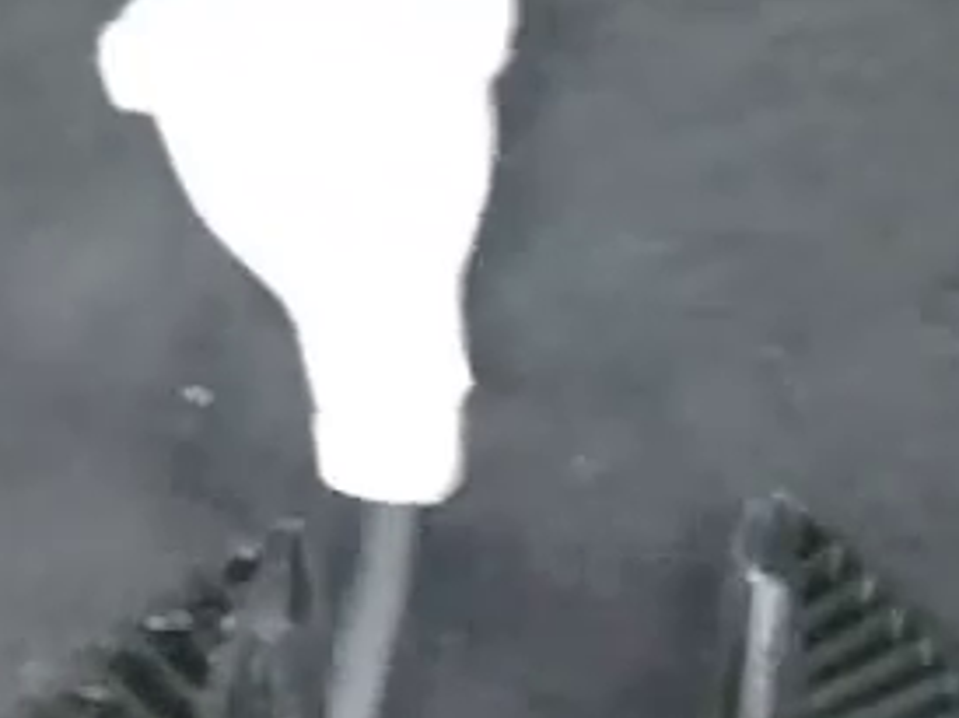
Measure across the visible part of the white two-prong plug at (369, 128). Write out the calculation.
Actual span ≈ 2.3 cm
Edge pixels: (155, 120), (494, 134)
Span in pixels = √((494 - 155)² + (134 - 120)²) = 339 px
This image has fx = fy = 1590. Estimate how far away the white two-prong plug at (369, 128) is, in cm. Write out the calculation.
Depth = focal length × actual span / span in pixels = 1590 × 2.3 / 339 = 10.8 cm
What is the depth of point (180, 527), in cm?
13.0
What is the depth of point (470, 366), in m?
0.12
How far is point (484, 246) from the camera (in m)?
0.12
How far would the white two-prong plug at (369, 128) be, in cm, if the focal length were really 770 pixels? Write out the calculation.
Depth = focal length × actual span / span in pixels = 770 × 2.3 / 339 = 5.2 cm
